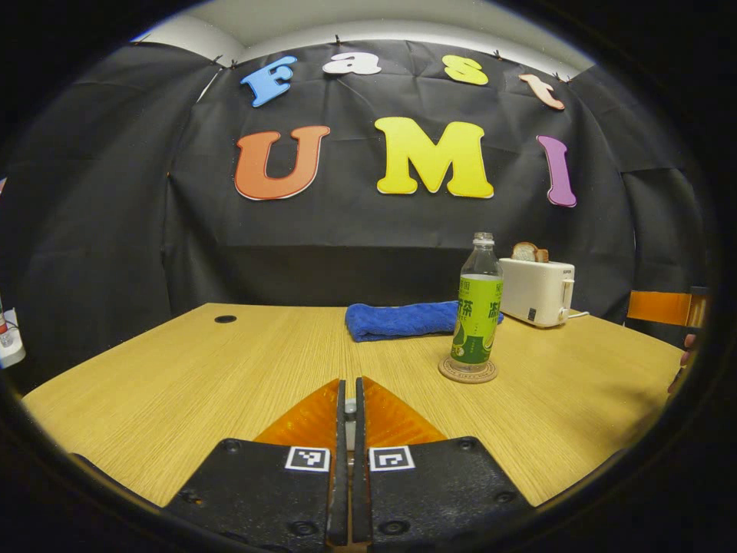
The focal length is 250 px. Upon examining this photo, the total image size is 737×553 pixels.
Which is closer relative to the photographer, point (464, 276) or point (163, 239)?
point (464, 276)

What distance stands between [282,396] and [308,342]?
0.588 feet

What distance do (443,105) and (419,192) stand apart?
1.290ft

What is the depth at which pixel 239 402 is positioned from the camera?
21.1 centimetres

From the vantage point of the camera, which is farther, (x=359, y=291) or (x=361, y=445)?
(x=359, y=291)

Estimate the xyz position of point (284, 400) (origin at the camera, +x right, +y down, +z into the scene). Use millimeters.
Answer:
(-92, 158, 231)

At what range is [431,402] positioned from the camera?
237mm

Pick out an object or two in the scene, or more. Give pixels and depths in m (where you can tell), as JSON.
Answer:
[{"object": "white teapot lid", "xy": [351, 405]}, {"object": "side shelf", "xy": [2, 352]}, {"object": "wooden table", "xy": [203, 383], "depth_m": 0.231}, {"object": "bottle", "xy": [477, 307], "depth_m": 0.279}]

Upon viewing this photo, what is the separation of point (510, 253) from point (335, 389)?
2.197 feet

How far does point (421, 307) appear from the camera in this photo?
549mm

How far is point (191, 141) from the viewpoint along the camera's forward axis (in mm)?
579

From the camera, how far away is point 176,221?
0.613 meters

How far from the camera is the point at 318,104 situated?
0.623 metres

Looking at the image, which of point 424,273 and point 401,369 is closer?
point 401,369

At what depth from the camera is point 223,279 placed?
663mm

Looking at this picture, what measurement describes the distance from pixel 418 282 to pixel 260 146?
0.686m

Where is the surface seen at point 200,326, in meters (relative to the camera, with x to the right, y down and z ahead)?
(-0.365, 0.123, 0.436)

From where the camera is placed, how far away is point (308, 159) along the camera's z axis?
632mm
